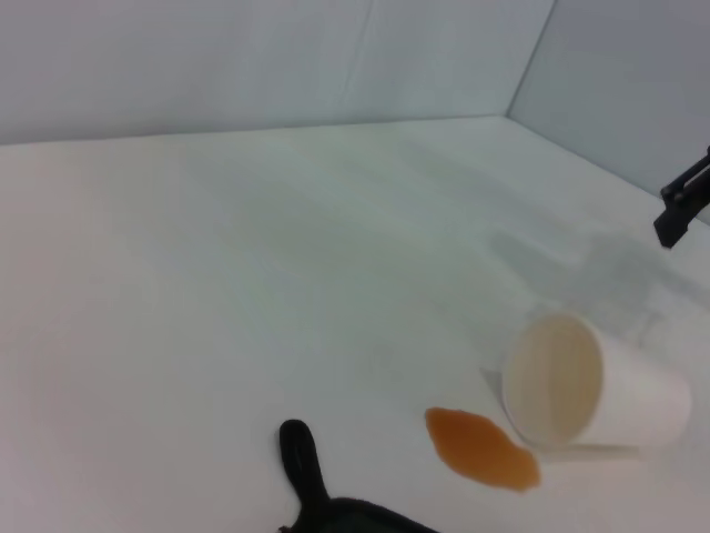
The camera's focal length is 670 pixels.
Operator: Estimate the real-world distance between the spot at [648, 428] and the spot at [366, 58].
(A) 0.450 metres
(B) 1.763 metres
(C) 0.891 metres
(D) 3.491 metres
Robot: (A) 0.450 metres
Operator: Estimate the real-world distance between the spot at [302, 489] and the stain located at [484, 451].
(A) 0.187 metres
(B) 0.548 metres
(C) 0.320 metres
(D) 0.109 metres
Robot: (D) 0.109 metres
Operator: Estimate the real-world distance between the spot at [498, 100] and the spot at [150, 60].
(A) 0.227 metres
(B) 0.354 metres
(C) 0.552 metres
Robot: (C) 0.552 metres
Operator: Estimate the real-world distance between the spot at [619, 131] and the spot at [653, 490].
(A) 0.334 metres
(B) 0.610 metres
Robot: (B) 0.610 metres
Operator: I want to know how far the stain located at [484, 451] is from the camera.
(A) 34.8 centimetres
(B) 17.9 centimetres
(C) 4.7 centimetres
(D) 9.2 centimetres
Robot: (A) 34.8 centimetres
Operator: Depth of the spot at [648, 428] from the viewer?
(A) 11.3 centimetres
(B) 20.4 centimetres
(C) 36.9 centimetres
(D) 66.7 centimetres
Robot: (C) 36.9 centimetres
